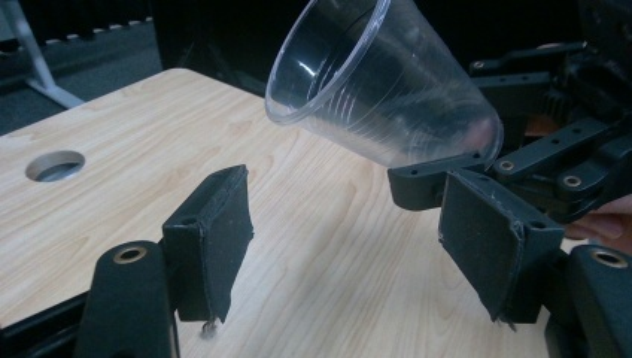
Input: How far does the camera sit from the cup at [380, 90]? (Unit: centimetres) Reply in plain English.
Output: About 10.9 cm from the camera.
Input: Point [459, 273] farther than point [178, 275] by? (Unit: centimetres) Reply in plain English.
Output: My estimate is 22.2 cm.
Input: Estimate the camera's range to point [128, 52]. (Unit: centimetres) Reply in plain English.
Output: Close to 189.9 cm.
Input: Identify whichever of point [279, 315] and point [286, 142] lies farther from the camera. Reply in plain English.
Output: Point [286, 142] is further away.
